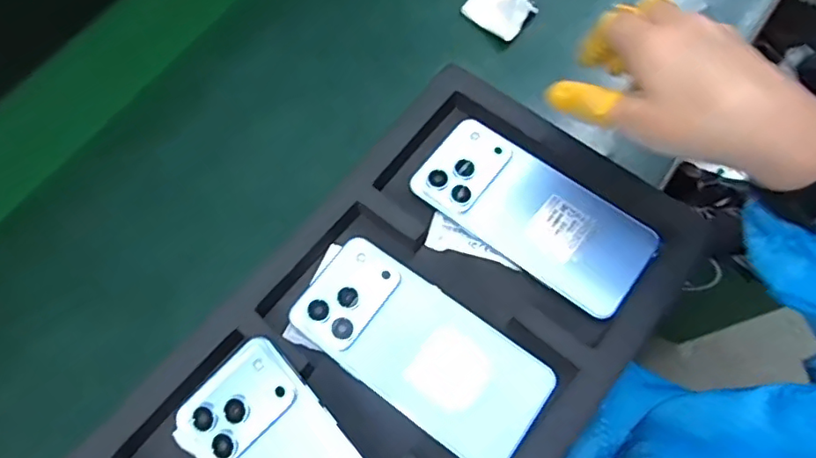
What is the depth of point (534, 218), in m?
0.392
